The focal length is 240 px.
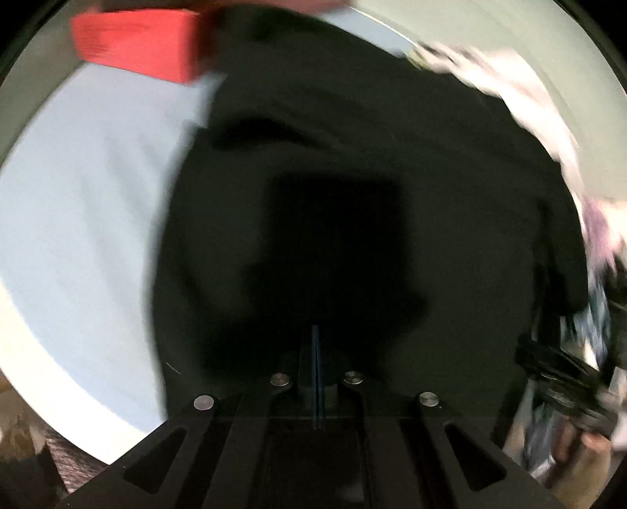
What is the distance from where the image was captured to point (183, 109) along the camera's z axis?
5.16 inches

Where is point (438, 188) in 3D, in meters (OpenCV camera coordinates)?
(0.091, -0.054, 0.149)

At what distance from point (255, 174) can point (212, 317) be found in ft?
0.28

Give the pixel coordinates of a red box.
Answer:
[137, 43]

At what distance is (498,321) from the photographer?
0.15 metres

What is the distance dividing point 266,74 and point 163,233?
13.8cm

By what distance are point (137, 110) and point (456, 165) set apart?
0.25m

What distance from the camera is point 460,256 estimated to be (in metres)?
0.15

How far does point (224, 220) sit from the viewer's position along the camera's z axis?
129 millimetres

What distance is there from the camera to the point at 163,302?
0.12m

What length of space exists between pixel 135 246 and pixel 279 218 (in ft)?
0.29

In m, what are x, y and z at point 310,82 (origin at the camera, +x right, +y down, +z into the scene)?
(0.001, -0.136, 0.142)

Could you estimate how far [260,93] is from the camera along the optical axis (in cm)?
13.8

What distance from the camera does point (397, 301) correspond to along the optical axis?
0.449 feet

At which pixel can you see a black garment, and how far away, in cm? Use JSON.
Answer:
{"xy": [353, 137], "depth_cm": 14.3}

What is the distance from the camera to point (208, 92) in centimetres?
13.4

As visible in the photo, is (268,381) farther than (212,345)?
No

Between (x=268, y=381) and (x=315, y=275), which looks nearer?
(x=268, y=381)
